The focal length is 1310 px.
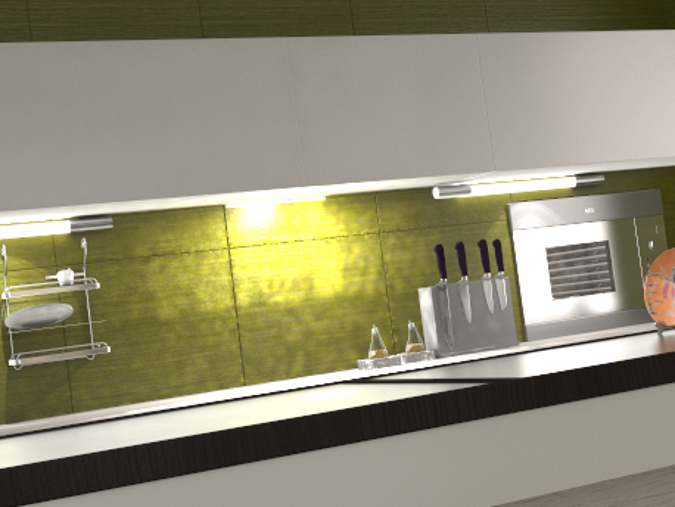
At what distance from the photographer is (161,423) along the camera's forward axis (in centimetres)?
228

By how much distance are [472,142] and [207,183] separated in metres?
0.87

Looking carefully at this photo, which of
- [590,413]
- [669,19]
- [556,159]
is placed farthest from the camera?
[669,19]

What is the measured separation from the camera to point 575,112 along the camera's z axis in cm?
414

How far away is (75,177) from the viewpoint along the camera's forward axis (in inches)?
134

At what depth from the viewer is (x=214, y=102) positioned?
3.59 metres

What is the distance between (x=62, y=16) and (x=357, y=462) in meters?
2.16

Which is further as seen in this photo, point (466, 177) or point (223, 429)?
point (466, 177)

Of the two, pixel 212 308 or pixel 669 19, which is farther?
pixel 669 19

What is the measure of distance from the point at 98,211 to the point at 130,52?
46 cm

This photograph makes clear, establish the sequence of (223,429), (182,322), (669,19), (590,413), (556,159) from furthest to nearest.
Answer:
(669,19), (556,159), (182,322), (590,413), (223,429)

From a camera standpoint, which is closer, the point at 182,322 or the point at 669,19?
the point at 182,322

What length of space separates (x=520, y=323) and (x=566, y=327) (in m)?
0.18

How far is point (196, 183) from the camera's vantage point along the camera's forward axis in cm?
354

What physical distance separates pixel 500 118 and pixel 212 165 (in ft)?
3.17

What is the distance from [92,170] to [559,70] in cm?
157

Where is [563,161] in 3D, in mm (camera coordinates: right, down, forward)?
(714, -291, 4100)

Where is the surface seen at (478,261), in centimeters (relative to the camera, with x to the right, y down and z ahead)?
(47, 3, 432)

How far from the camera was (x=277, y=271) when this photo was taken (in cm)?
399

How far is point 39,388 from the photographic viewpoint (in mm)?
3638

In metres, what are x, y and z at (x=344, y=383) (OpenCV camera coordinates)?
(0.01, 0.27, 2.71)

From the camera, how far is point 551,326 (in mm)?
4411

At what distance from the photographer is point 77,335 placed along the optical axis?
3.70 meters
